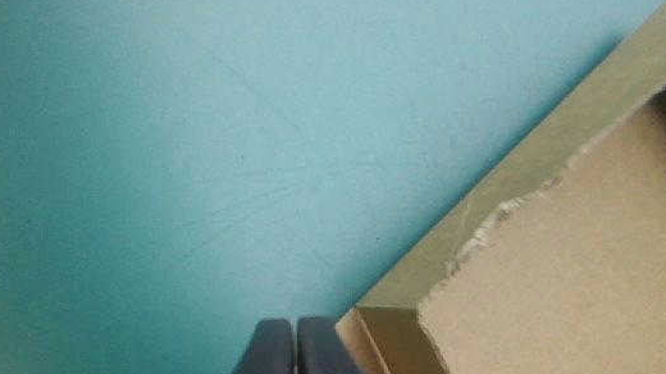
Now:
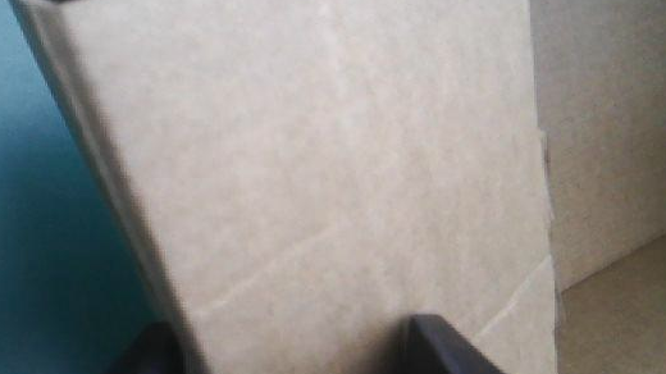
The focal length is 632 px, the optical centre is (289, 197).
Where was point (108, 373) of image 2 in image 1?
on the gripper
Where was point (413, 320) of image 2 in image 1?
on the gripper
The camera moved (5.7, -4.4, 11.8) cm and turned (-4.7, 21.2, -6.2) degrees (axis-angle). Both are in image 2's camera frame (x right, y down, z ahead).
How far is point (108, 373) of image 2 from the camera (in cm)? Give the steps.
In image 1: it moves with the camera, so can't triangulate
Depth by eye ≈ 9.7 cm
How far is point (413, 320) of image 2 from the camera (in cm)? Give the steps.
In image 1: it moves with the camera, so can't triangulate
Depth by eye ≈ 11.3 cm
